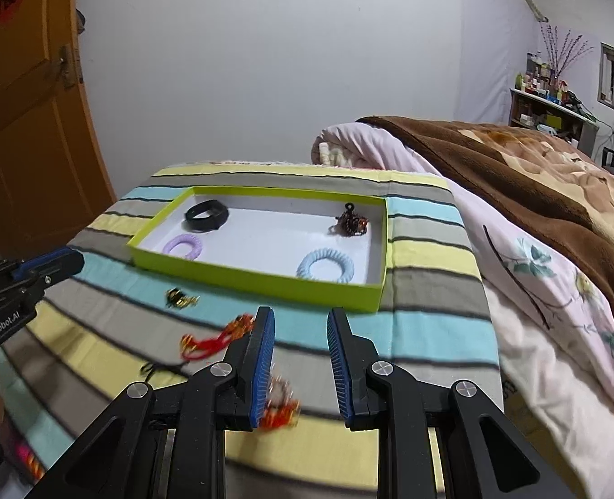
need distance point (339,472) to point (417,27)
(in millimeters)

About 1809 millimeters.

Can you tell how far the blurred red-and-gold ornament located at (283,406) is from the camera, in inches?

The camera is 6.6 inches from the blurred red-and-gold ornament located at (283,406).

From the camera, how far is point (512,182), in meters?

Roughly 0.489 meters from the viewpoint.

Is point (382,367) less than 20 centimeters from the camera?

yes

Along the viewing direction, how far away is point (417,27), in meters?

Depth: 1.114 meters.

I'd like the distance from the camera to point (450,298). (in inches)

About 9.3 inches from the camera.

